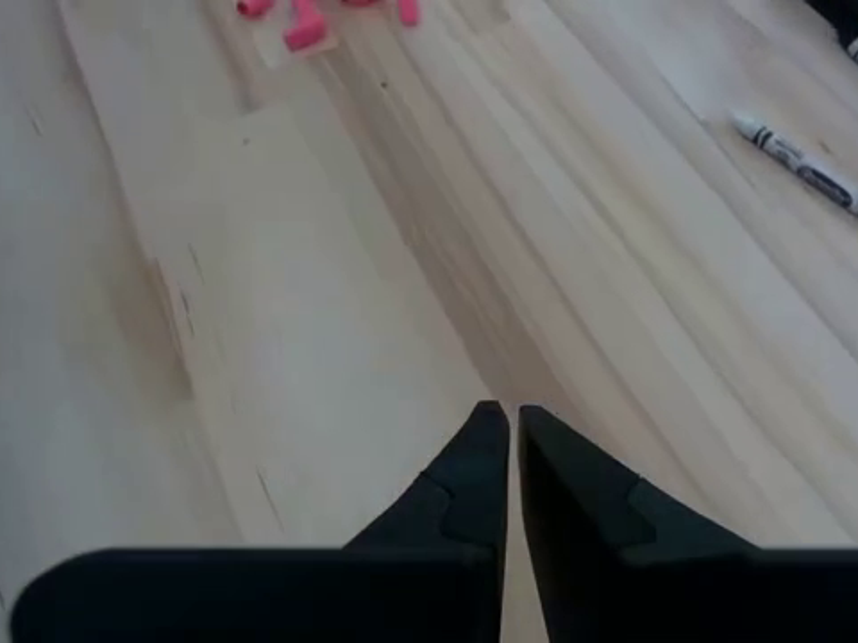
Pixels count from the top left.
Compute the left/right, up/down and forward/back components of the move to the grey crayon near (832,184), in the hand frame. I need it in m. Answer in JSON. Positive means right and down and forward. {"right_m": 0.163, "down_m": -0.022, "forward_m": 0.184}
